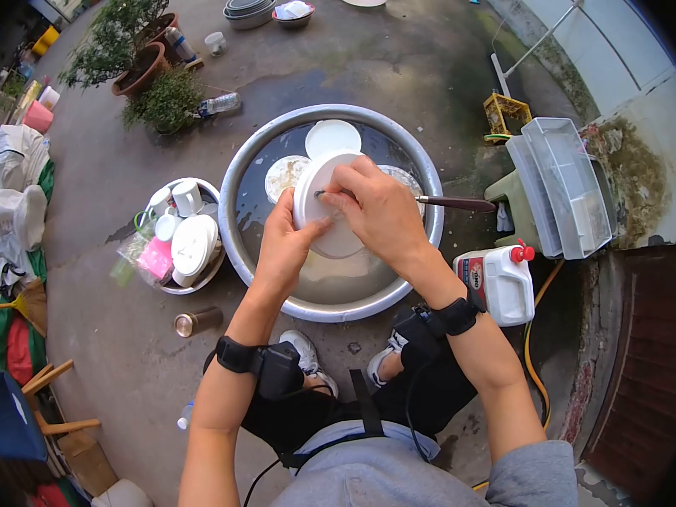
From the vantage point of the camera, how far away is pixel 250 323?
256 mm

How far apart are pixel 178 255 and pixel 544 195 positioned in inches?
35.81

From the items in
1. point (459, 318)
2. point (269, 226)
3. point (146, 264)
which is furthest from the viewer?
point (146, 264)

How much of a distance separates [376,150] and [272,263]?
494 millimetres

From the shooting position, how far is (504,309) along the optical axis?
48.9 centimetres

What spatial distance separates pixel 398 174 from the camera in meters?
0.63

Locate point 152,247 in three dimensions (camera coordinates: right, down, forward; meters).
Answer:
(-0.519, -0.020, 0.595)

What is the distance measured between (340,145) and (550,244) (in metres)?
0.57

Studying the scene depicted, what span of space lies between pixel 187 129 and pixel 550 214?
115.4 cm

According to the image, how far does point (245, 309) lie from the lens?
0.26 m

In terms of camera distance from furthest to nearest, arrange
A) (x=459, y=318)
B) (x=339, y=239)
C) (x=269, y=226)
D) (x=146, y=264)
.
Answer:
(x=146, y=264), (x=339, y=239), (x=269, y=226), (x=459, y=318)

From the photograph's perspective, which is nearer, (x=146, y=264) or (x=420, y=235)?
(x=420, y=235)

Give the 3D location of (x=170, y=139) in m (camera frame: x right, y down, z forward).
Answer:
(-0.619, -0.435, 0.756)

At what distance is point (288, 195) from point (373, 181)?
0.10 m

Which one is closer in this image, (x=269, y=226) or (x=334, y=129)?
(x=269, y=226)

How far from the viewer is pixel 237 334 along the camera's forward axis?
256mm

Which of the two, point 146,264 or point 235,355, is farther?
point 146,264

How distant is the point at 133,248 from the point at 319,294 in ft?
1.80

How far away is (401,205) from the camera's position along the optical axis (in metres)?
0.25

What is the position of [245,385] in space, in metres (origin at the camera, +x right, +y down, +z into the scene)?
(-0.108, 0.155, 0.262)

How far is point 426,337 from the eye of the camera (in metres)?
0.28

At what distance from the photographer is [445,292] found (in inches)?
9.45

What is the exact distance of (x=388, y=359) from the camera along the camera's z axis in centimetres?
60.6
